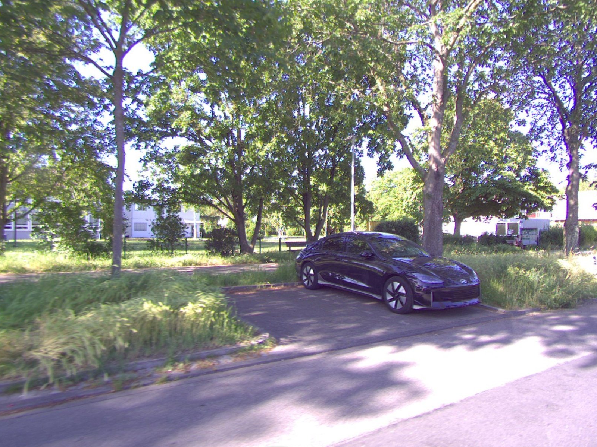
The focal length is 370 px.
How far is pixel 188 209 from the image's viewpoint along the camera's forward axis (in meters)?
66.4

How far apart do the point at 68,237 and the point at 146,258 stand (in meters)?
3.27

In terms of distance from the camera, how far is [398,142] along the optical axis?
11.4m

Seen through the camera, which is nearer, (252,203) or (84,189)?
(252,203)

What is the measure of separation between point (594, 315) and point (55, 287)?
943cm

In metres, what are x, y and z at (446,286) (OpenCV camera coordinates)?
(2.69, 1.11, 6.87)

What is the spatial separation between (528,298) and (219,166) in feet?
30.4

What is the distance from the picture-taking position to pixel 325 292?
28.9 ft

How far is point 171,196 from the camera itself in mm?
16606

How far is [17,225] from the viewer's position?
1933 inches

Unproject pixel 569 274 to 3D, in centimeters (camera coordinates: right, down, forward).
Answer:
(634, 116, 896)

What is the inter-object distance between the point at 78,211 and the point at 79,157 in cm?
210

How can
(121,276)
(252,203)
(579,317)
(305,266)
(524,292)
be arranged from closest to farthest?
1. (121,276)
2. (579,317)
3. (524,292)
4. (305,266)
5. (252,203)

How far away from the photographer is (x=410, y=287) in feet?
22.5

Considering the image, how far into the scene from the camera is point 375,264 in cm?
755

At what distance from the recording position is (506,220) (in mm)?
45028

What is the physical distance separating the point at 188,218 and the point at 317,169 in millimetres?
53894

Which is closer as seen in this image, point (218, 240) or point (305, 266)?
point (305, 266)

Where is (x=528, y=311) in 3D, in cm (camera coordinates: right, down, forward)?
(457, 168, 757)

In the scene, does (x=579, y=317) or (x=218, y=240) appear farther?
(x=218, y=240)

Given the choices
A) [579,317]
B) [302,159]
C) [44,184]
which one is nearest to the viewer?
[579,317]

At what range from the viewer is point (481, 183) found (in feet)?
84.4

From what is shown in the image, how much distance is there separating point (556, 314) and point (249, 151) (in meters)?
11.0
